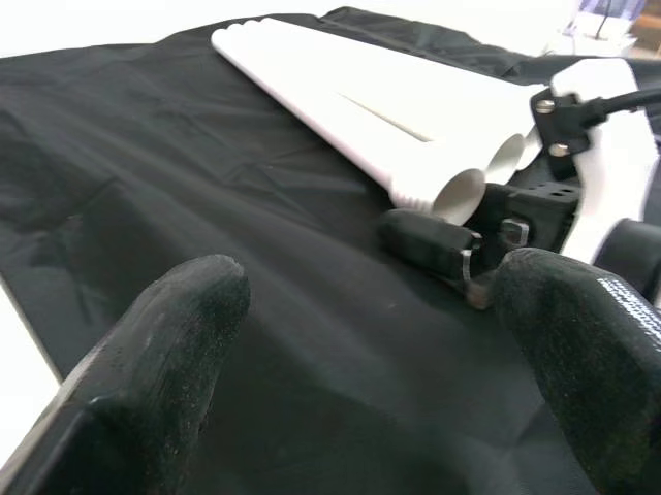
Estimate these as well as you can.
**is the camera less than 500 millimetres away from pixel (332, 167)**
yes

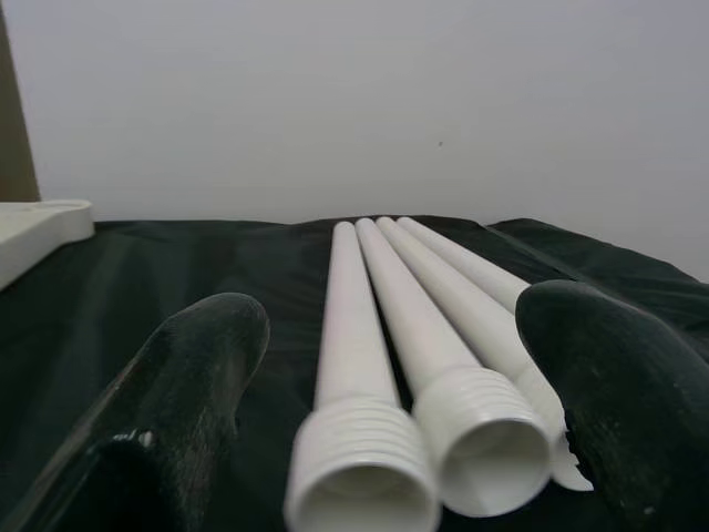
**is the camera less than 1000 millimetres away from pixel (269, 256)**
yes

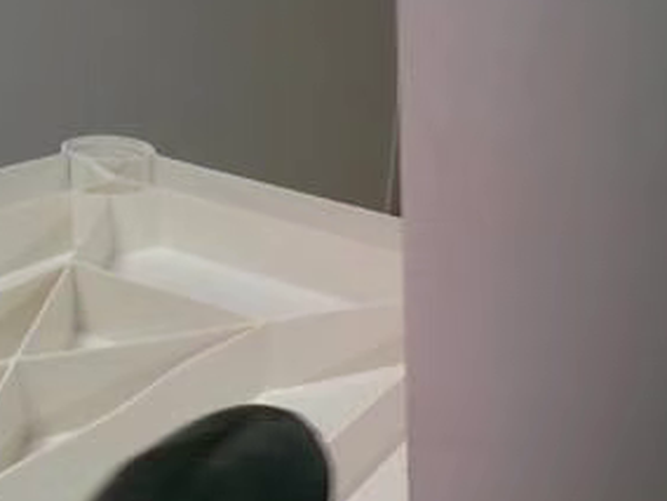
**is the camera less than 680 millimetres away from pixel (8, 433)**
yes

